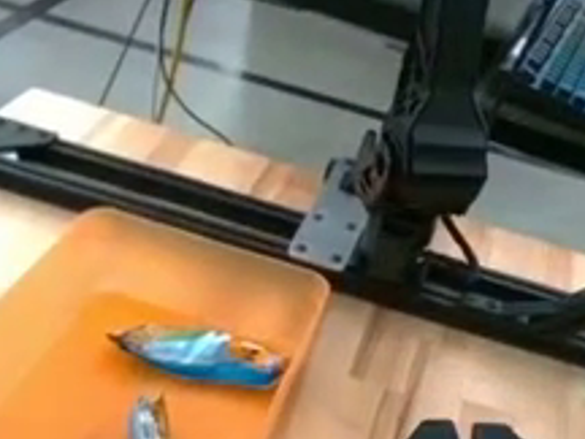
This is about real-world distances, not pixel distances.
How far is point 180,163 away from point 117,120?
94 mm

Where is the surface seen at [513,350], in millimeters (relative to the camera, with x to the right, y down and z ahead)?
(181, 107, 696)

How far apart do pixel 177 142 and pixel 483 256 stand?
0.318 meters

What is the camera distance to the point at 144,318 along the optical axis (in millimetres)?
660

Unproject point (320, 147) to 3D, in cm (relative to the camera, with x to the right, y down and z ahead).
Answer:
(9.5, -21.3, 272.8)

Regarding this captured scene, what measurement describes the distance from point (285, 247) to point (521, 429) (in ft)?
0.826

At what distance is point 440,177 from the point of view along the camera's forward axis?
2.122ft

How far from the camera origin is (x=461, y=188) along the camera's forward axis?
2.153 feet

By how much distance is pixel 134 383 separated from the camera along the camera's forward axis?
60.0 cm

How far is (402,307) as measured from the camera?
71.5 centimetres

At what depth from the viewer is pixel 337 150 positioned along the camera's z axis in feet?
8.948

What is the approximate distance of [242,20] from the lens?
346.6 cm

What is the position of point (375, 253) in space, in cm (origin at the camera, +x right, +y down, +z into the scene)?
(6.8, 2.8, 70.5)

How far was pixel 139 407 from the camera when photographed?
54.6 centimetres

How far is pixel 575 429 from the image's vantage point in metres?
0.628
